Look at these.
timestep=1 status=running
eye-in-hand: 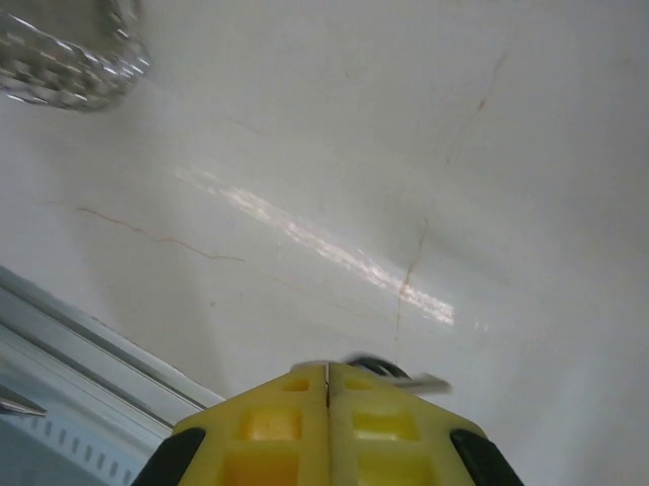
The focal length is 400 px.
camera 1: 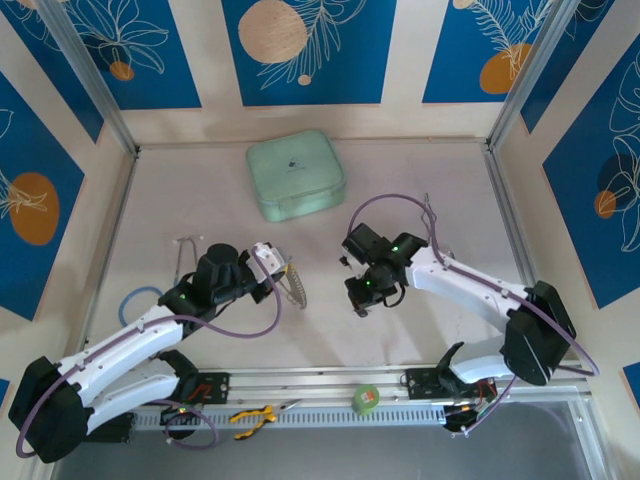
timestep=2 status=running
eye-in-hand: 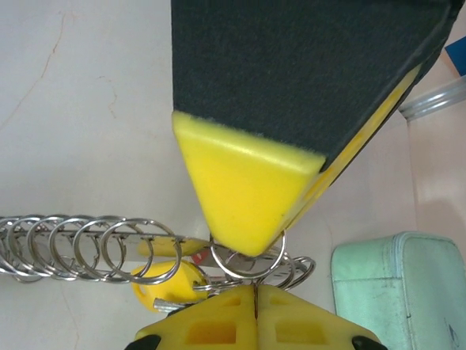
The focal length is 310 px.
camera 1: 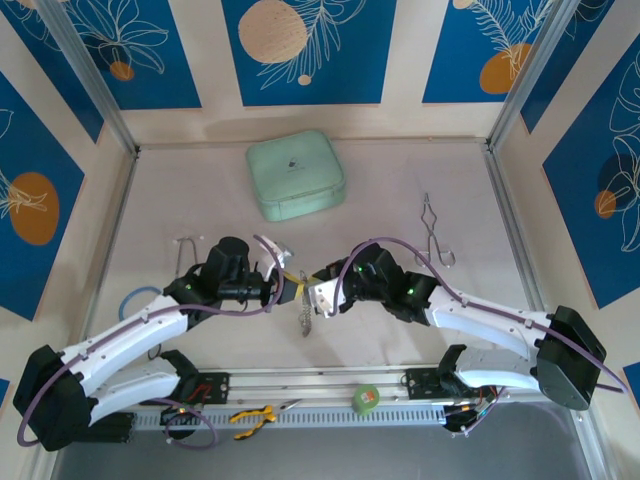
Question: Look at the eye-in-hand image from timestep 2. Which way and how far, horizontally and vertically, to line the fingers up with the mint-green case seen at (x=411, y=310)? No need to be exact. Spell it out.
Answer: one hundred sixty-six millimetres to the right, then one hundred eighty-seven millimetres down

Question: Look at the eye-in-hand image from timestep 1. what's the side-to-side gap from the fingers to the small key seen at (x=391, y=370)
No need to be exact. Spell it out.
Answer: thirty-one millimetres to the right

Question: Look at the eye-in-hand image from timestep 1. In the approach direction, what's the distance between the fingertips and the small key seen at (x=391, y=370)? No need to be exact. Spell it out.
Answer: seventy-four millimetres

